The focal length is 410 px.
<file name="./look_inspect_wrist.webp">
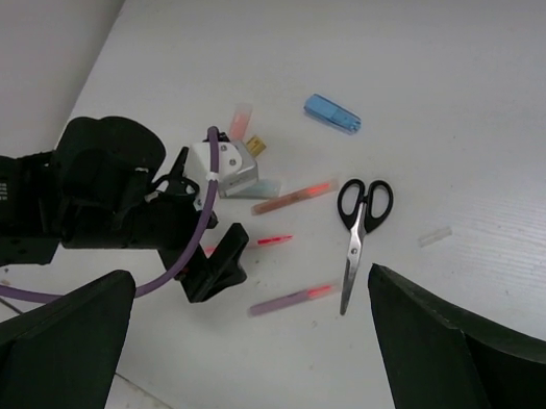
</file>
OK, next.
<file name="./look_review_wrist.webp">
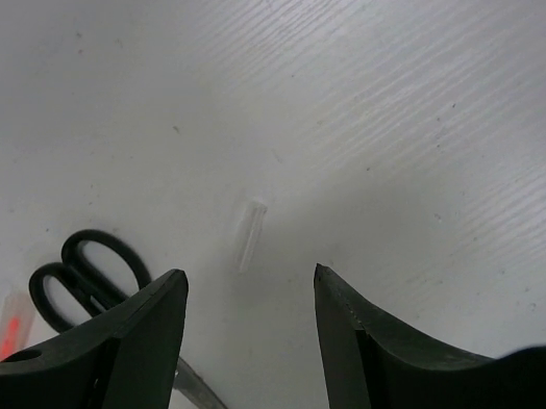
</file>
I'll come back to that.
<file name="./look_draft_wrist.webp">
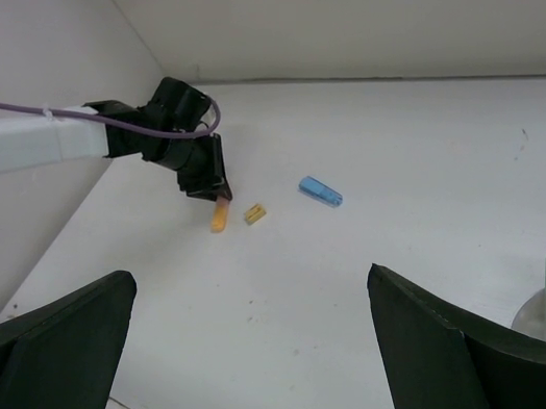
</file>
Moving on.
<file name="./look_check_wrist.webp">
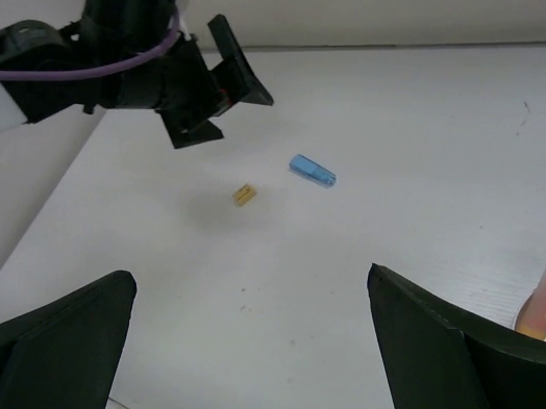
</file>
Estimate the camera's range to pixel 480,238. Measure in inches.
~20.2 inches

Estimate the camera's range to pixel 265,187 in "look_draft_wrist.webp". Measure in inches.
~29.2 inches

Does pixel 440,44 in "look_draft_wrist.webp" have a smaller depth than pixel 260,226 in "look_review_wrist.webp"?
no

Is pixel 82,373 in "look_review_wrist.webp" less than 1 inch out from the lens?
no

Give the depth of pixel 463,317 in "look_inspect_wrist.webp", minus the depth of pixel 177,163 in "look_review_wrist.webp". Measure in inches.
-3.7 inches

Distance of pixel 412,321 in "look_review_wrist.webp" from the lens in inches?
~7.7 inches

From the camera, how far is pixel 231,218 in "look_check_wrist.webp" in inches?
~26.0 inches

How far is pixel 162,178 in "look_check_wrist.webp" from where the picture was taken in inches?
~30.2 inches

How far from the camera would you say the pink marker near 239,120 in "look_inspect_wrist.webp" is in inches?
~23.8 inches

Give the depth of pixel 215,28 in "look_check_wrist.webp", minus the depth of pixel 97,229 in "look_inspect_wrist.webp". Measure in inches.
4.8 inches

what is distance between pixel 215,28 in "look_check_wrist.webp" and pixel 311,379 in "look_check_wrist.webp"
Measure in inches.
~16.6 inches

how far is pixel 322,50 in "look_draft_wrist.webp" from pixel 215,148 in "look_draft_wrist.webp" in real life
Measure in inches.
~13.6 inches

